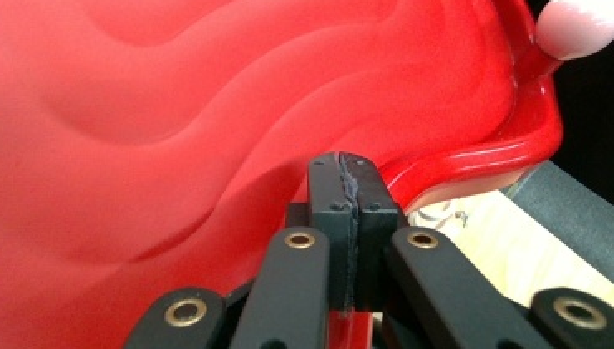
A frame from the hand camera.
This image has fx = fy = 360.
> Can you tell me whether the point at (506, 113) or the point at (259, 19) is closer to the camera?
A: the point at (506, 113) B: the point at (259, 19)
B
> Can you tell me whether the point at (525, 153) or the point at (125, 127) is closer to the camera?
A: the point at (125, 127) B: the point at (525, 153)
A
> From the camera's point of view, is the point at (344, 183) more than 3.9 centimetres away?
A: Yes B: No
A
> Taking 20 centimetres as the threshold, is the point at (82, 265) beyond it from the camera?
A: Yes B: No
B
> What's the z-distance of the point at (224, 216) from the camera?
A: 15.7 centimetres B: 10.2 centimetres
B
